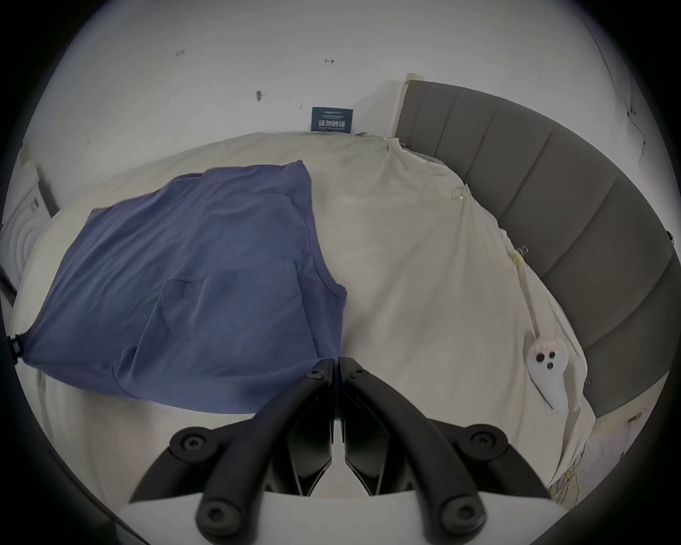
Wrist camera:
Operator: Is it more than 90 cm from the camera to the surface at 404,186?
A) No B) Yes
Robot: A
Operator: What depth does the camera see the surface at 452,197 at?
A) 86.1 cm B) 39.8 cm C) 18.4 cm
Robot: B
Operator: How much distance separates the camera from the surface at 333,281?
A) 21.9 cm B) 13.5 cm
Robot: A
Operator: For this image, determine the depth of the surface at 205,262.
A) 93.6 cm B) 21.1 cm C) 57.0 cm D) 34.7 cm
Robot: B
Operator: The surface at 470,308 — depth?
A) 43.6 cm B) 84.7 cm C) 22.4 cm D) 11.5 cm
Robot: C
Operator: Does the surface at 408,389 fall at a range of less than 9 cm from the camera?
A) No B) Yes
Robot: A
